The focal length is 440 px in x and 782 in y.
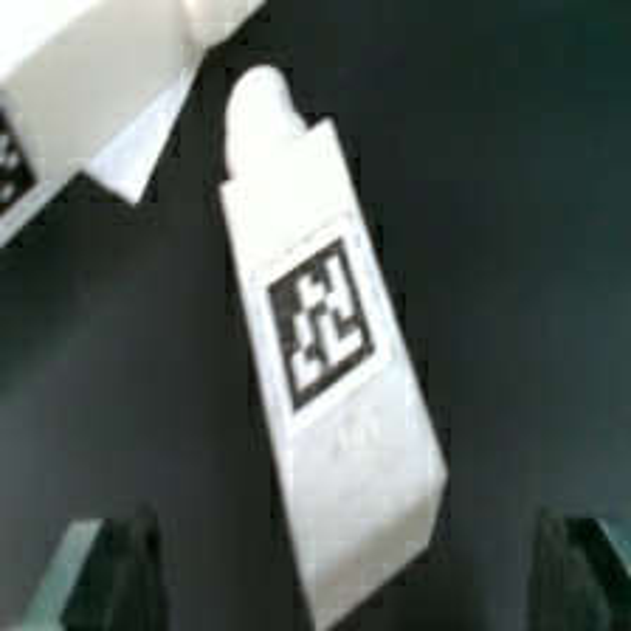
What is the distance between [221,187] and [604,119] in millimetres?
132

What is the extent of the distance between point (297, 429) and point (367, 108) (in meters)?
0.090

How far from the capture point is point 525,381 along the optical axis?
0.126 m

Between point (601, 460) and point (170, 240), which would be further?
point (170, 240)

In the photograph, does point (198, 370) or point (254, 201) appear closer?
point (254, 201)

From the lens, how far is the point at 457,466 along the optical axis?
120 mm

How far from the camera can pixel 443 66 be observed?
0.539 ft

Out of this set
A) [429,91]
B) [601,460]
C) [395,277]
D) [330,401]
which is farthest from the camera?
[429,91]

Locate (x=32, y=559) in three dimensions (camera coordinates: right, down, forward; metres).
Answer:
(-0.078, 0.038, 0.121)

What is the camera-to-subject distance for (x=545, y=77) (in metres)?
0.159

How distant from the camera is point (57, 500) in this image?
4.94 inches

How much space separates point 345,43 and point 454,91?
0.043 meters

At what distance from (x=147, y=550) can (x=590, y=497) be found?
10.7 centimetres

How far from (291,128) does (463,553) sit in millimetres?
80

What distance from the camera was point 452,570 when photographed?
0.113 m

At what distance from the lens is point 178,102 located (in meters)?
0.168

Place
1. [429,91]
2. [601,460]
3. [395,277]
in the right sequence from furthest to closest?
1. [429,91]
2. [395,277]
3. [601,460]

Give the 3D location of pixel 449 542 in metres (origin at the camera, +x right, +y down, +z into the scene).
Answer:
(0.033, 0.033, 0.115)

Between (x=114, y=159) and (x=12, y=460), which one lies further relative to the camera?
(x=114, y=159)

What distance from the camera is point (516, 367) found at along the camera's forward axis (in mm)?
127

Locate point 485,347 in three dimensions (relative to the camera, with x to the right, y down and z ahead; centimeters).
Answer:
(4.8, 0.6, 13.0)

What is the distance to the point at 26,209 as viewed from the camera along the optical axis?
0.505ft

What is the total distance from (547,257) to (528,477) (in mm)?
42
